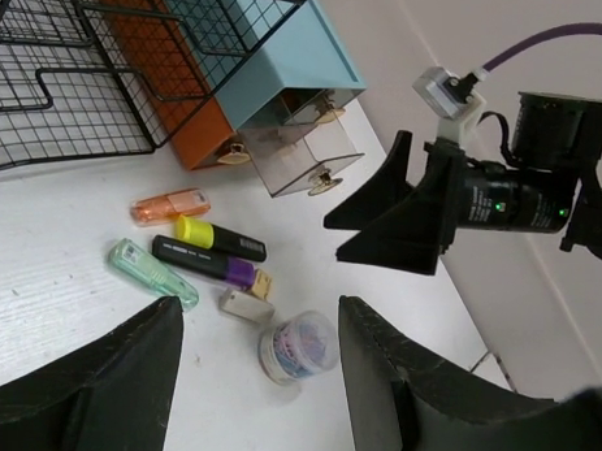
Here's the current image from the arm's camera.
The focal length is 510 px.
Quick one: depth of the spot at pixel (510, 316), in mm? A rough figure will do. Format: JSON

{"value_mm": 835}

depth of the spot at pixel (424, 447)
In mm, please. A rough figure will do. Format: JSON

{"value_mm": 62}

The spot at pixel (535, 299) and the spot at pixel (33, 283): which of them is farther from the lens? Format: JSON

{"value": "spot at pixel (535, 299)"}

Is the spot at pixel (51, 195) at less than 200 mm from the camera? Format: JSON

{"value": false}

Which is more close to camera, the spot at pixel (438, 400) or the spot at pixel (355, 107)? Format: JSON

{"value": "spot at pixel (438, 400)"}

